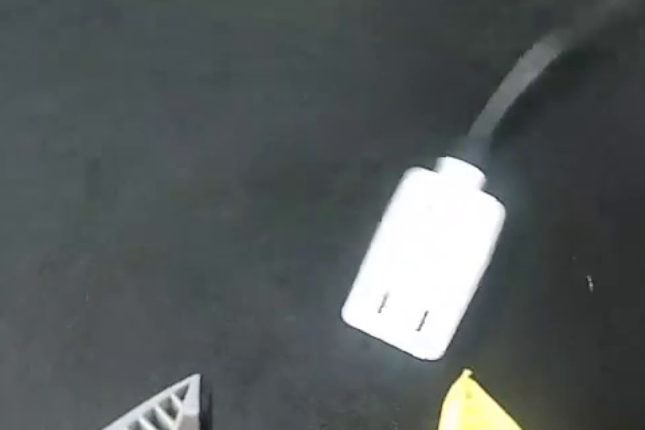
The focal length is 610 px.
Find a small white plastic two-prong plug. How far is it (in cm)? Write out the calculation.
Location: (430, 253)
Opposite edges: (378, 229), (480, 278)
Size in the image = √((480 − 378)² + (278 − 229)²) = 113 px
Real size ≈ 3.1 cm
Distance from the camera = focal length × real size / size in the image = 610 × 3.1 / 113 = 16.7 cm
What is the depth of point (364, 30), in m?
0.19
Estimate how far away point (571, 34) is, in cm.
18.1
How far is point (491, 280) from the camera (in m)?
0.19
